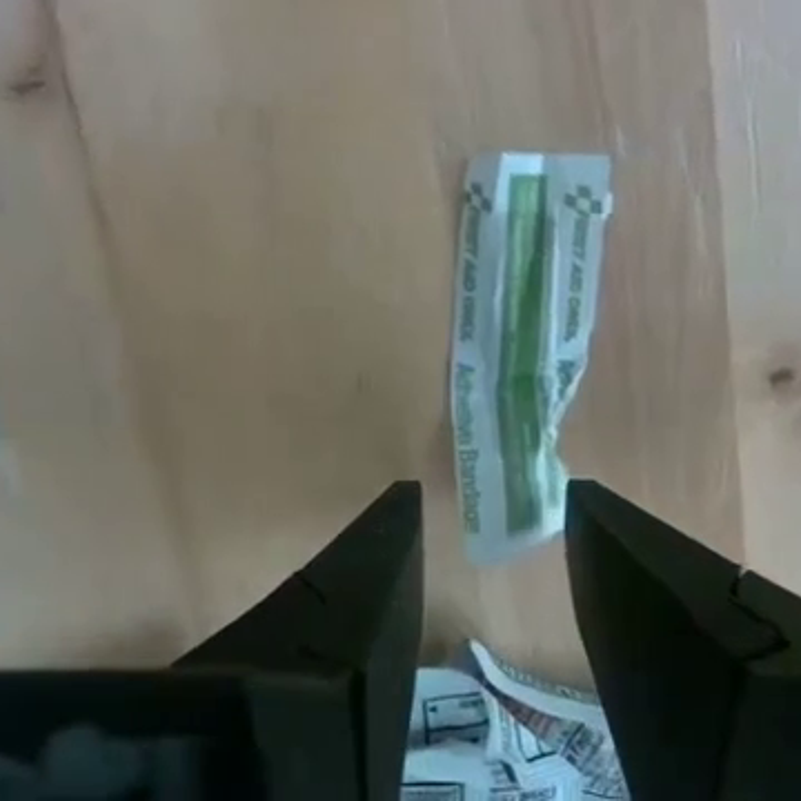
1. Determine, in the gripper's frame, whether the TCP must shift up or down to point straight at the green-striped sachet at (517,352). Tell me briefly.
Go up.
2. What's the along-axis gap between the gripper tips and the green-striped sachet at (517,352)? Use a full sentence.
The axial distance from the jaws to the green-striped sachet at (517,352) is 0.4 in.
